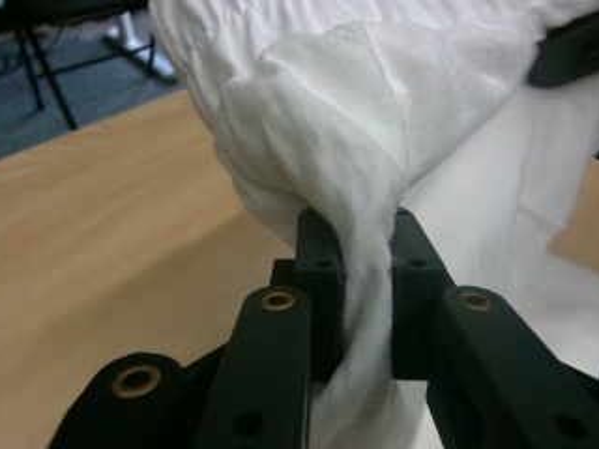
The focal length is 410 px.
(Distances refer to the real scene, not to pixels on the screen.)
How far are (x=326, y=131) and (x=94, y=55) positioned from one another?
194.9 centimetres

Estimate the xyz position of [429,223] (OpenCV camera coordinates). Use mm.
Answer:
(43, 0, 133)

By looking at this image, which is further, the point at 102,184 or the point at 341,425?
the point at 102,184

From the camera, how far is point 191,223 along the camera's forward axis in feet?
1.096

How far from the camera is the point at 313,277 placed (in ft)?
0.262

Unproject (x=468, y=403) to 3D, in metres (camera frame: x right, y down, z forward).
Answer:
(0.026, 0.028, 0.061)

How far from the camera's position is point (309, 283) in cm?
8.0

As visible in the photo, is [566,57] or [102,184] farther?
[102,184]

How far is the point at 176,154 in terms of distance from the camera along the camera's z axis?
393mm

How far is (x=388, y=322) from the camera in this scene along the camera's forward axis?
0.262 ft

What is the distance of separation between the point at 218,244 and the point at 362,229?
9.68 inches

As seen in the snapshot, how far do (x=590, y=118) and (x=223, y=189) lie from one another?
272mm

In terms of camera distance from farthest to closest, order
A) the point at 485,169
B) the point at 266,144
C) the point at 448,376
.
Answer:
the point at 485,169 → the point at 266,144 → the point at 448,376

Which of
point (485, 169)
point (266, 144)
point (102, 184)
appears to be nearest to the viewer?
point (266, 144)

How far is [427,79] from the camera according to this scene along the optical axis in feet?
0.405

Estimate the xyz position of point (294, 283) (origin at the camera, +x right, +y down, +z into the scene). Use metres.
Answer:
(-0.001, 0.012, 0.081)

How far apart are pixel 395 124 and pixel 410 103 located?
0.023 meters

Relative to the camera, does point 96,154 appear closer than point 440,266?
No

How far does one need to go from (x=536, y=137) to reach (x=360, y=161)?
12.1 centimetres

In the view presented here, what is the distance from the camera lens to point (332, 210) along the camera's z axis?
92mm

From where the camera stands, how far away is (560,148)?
17.2 centimetres

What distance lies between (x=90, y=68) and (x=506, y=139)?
1.848 m

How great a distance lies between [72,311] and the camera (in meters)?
0.279
